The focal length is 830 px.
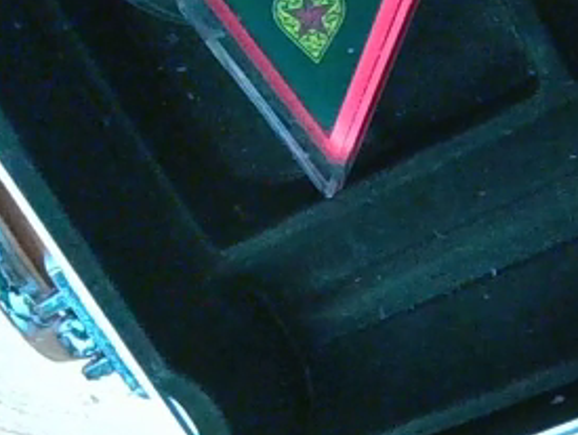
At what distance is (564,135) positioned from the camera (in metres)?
0.137

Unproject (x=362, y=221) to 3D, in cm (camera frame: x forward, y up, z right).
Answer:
(15.6, -0.1, 1.4)

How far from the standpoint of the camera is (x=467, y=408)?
5.72 inches

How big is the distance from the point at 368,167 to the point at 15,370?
0.365 feet

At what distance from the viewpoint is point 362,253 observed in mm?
163

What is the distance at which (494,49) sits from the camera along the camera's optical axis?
136 mm

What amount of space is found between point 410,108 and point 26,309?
100 millimetres

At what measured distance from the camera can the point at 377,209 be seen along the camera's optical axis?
0.152m

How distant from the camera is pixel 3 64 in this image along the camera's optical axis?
0.148 meters

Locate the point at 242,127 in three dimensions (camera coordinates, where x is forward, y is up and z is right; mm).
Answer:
(161, 17, -8)

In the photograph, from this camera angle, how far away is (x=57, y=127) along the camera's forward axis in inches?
5.95

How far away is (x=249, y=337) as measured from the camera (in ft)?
0.534

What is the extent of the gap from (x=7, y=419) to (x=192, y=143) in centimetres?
9.8

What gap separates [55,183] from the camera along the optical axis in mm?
147

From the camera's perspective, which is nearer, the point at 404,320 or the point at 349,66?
the point at 349,66

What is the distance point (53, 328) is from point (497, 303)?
0.086 meters

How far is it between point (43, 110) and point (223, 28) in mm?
34

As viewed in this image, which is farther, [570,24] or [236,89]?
[236,89]

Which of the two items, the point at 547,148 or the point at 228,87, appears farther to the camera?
the point at 228,87

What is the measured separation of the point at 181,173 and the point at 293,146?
0.083 feet

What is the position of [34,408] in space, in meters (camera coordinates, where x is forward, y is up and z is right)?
(0.214, -0.047, -0.061)
